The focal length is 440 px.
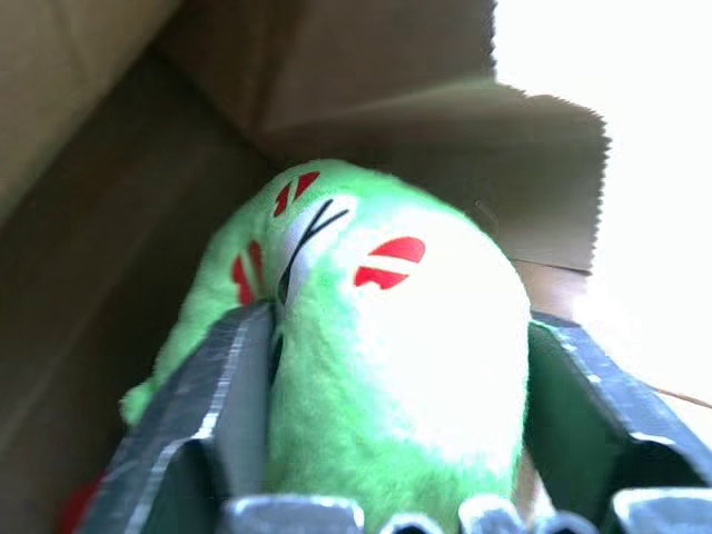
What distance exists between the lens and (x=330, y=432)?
0.07 m

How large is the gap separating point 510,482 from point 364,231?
0.168ft

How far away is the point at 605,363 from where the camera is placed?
0.235ft

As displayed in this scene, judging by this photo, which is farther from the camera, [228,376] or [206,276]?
[206,276]

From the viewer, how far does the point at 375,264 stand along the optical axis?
8.3 centimetres

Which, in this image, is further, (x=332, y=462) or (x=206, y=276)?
(x=206, y=276)

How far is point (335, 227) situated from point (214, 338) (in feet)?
0.11

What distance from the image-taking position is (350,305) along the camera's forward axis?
0.260ft

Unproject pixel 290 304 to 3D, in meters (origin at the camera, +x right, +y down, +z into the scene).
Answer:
(-0.012, 0.008, 0.091)

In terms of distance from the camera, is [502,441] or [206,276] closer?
[502,441]

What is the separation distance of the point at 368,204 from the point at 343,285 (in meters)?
0.02

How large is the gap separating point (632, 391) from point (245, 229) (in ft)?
0.34

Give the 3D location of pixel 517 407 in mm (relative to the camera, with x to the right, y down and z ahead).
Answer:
(29, 24, 75)

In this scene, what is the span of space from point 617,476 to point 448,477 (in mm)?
24

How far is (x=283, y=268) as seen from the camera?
104mm

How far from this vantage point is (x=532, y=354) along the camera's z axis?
0.08 metres

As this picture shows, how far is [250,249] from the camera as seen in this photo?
0.13 m

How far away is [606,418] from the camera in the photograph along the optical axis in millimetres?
64

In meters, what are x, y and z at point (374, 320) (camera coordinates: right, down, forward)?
(0.004, 0.009, 0.072)

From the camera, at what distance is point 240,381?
0.235ft

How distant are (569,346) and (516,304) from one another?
11 millimetres
